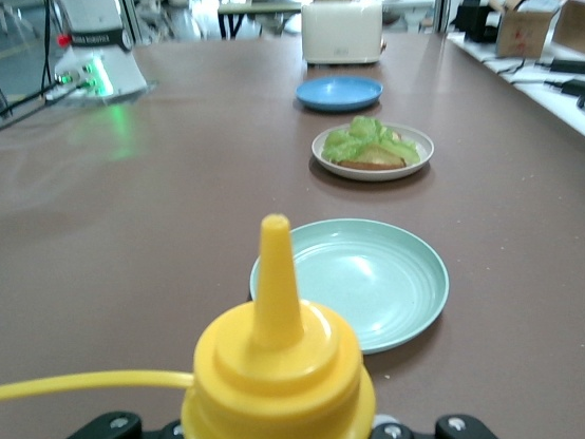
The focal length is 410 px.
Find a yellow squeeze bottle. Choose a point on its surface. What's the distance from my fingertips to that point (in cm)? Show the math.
Where the fingertips would meet: at (296, 396), depth: about 16.4 cm
Yellow squeeze bottle: at (277, 415), depth: about 9.3 cm
Forward = object depth - fingertip depth = 9.3 - 16.4 = -7.1 cm
Right of the fingertips: about 0.0 cm
Down from the fingertips: about -2.2 cm
Total distance = sqrt(forward^2 + right^2 + down^2) = sqrt((-7.1)^2 + 0.0^2 + (-2.2)^2) = 7.4 cm
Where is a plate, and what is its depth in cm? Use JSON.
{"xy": [366, 269], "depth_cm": 44.8}
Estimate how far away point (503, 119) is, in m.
0.823
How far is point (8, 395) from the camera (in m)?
0.247
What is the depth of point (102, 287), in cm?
44.7
